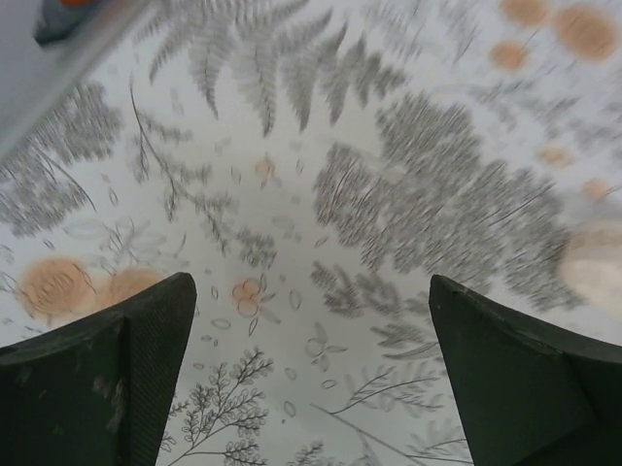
How close are the fingertips to the patterned cloth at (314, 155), distance-wise?
A. 4 cm B. 8 cm
=> B
